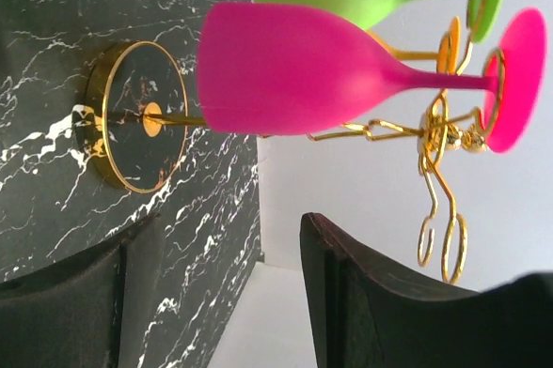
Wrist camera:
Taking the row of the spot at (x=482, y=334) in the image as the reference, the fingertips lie above it.
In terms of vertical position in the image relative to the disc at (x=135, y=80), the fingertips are further down.
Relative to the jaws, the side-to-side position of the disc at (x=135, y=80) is 0.10 metres to the left.
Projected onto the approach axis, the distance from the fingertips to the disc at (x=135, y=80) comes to 0.22 metres.
